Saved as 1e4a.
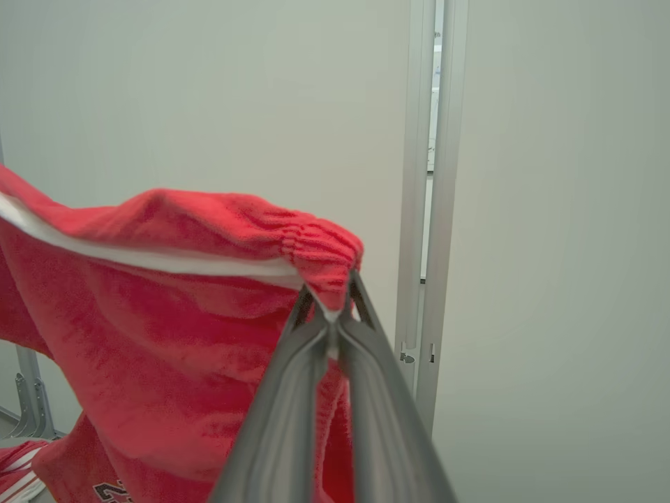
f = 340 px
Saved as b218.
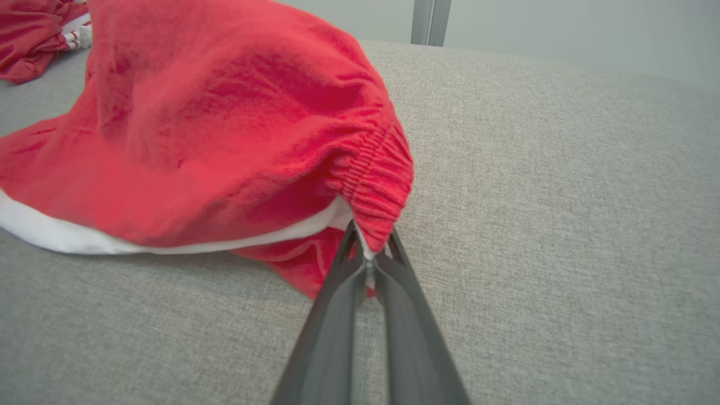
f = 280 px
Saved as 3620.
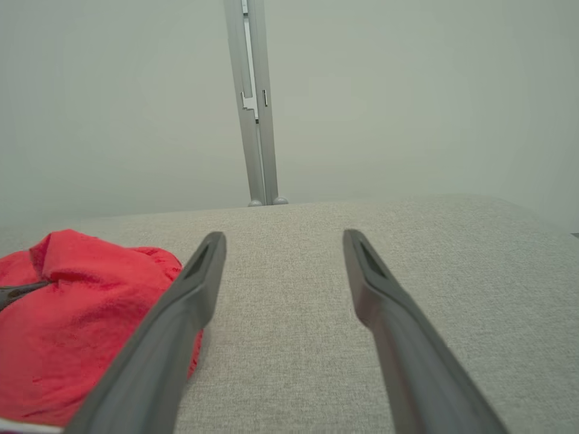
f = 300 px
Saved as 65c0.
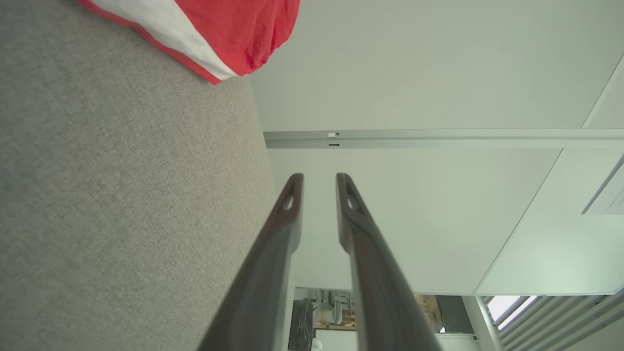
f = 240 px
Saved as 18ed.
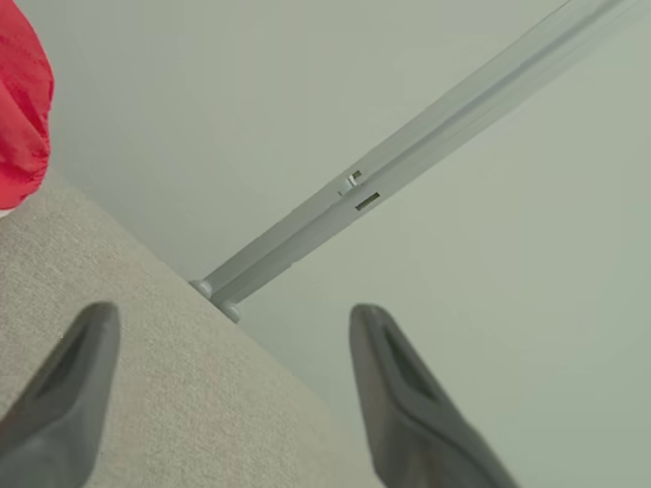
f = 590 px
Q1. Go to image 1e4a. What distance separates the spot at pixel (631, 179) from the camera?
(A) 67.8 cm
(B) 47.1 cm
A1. B

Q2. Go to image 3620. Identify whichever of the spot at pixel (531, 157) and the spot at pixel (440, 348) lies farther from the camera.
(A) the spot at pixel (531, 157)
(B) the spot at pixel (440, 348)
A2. A

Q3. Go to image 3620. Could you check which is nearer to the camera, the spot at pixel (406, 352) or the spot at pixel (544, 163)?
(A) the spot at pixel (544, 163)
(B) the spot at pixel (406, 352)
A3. B

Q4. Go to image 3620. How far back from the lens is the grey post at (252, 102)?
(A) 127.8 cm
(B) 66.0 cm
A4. B

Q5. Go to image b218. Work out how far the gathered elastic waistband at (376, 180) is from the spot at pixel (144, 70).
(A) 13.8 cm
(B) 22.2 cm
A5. A

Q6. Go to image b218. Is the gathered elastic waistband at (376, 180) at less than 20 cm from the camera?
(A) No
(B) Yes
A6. B

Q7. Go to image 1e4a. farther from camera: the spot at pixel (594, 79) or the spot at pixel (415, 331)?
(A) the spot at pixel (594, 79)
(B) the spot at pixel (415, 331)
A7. B

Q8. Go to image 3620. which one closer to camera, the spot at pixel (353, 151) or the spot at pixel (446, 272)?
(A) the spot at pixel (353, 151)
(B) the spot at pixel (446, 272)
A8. B

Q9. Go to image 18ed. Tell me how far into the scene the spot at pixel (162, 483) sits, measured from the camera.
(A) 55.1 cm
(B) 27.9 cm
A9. B

